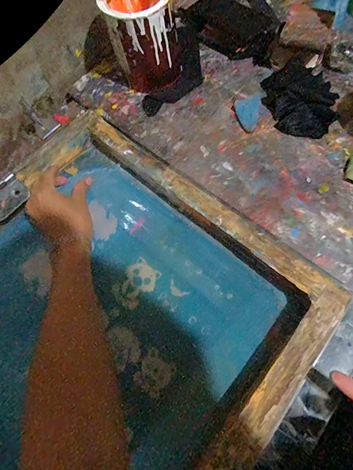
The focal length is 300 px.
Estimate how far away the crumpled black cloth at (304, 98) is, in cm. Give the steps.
Edges: (272, 72), (321, 138)
True size ≈ 13.5 cm
Apparent size = √((321 − 272)² + (138 − 72)²) = 82 px
Depth = focal length × true size / apparent size = 300 × 13.5 / 82 = 49.4 cm
